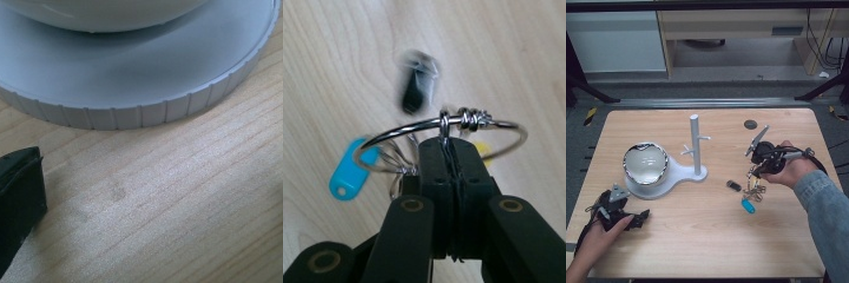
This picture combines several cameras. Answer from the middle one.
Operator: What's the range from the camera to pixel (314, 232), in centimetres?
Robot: 19.3 cm
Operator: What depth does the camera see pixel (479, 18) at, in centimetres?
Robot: 21.5 cm
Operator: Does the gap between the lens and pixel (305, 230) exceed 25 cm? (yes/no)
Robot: No
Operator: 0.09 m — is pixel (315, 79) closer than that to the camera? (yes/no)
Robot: No
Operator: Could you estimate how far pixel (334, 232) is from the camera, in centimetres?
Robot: 19.5 cm
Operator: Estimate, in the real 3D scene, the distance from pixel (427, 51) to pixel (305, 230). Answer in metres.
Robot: 0.157 m
